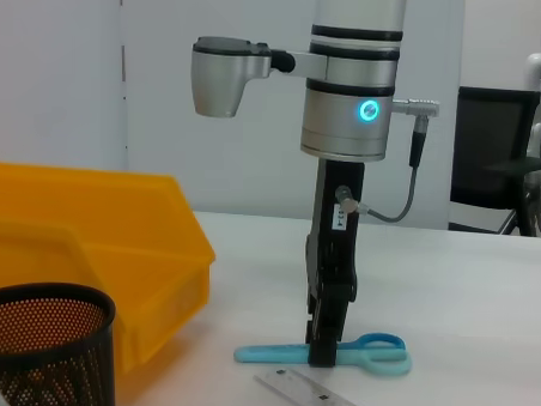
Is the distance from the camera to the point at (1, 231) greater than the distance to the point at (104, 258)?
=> no
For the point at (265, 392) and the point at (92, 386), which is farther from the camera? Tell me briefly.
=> The point at (265, 392) is deeper.
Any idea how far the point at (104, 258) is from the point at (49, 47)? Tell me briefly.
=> Looks like 10.2 inches.
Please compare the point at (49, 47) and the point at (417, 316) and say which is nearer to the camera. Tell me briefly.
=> Going with the point at (417, 316).
